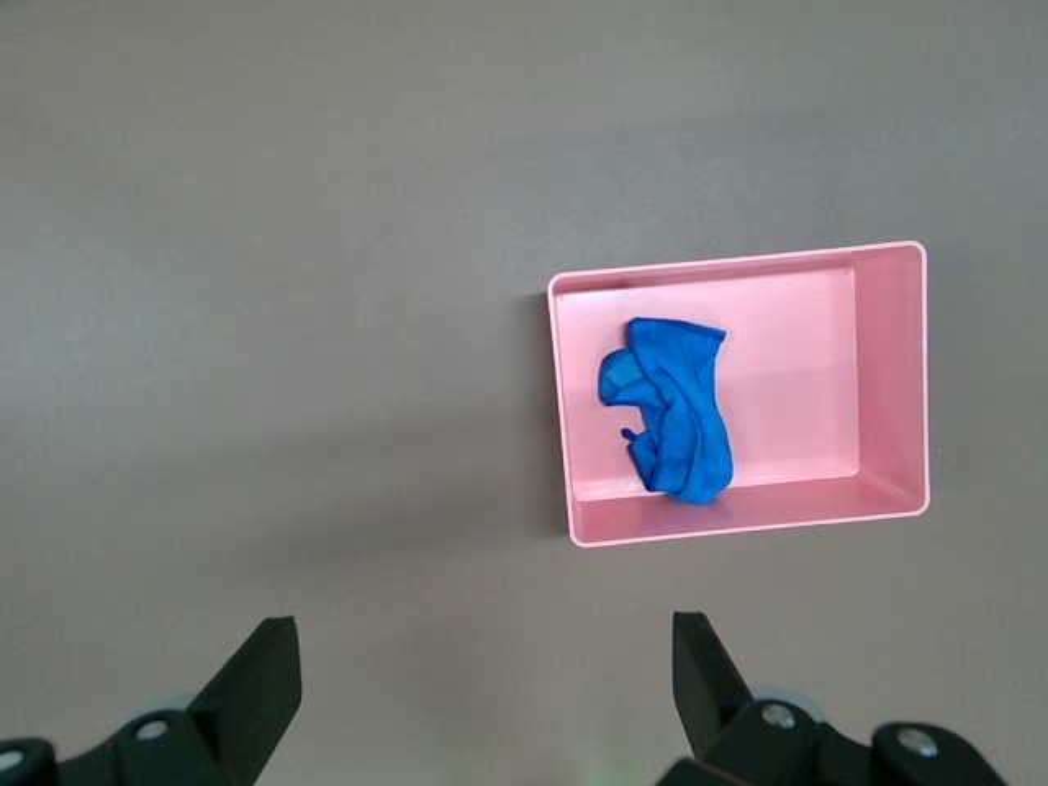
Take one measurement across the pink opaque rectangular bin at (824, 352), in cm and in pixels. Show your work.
True span ≈ 32.9 cm
Opposite edges: (560, 411), (925, 378)
Apparent span = √((925 − 560)² + (411 − 378)²) = 366 px
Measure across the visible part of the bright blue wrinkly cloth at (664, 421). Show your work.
True span ≈ 17.0 cm
Opposite edges: (659, 320), (669, 495)
Apparent span = √((669 − 659)² + (495 − 320)²) = 175 px
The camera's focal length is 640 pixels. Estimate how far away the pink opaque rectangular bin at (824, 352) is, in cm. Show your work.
Distance = focal length × true span ÷ apparent span = 640 × 32.9 ÷ 366 = 57.5 cm
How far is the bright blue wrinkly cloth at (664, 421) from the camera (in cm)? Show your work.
Distance = focal length × true span ÷ apparent span = 640 × 17.0 ÷ 175 = 62.2 cm
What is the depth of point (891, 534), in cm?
65.9
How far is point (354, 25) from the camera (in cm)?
59.4
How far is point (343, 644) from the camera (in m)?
0.678
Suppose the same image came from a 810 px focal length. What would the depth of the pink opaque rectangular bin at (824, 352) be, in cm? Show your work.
Distance = focal length × true span ÷ apparent span = 810 × 32.9 ÷ 366 = 72.8 cm
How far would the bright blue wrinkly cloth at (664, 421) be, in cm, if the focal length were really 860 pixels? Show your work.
Distance = focal length × true span ÷ apparent span = 860 × 17.0 ÷ 175 = 83.5 cm
